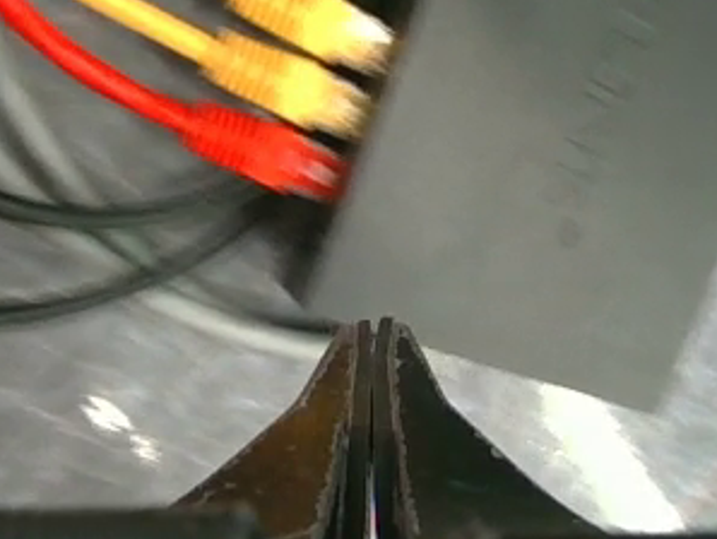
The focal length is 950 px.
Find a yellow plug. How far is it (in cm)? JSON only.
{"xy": [277, 80], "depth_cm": 19.6}
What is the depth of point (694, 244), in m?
0.240
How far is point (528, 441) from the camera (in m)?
0.273
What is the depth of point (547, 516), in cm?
7.8
